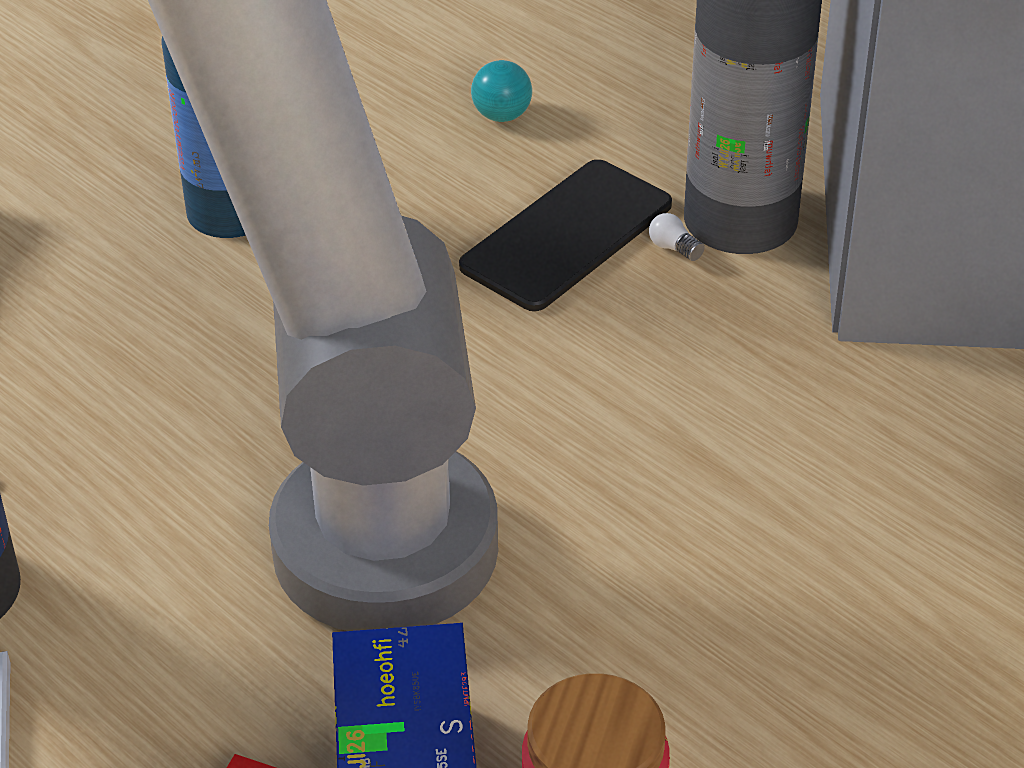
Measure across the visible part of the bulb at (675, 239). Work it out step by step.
Actual span ~ 3.9 cm
Edges: (654, 218), (695, 260)
Apparent span = sqrt((695 - 654)**2 + (260 - 218)**2) = 59 px
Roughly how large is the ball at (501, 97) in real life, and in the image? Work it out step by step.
Actual span ~ 4.2 cm
Edges: (501, 60), (501, 121)
Apparent span = 121 - 60 = 61 px
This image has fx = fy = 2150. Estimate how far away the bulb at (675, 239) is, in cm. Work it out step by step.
Distance from the camera = focal length * actual span / apparent span = 2150 * 3.9 / 59 = 142.1 cm
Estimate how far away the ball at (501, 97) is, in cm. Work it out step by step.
Distance from the camera = focal length * actual span / apparent span = 2150 * 4.2 / 61 = 148.0 cm
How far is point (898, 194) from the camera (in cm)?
126.0
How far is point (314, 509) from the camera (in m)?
1.196
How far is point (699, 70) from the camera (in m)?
1.332
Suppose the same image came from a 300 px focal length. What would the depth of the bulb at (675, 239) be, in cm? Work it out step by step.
Distance from the camera = focal length * actual span / apparent span = 300 * 3.9 / 59 = 19.8 cm
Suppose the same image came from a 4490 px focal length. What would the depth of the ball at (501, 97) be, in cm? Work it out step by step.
Distance from the camera = focal length * actual span / apparent span = 4490 * 4.2 / 61 = 309.1 cm
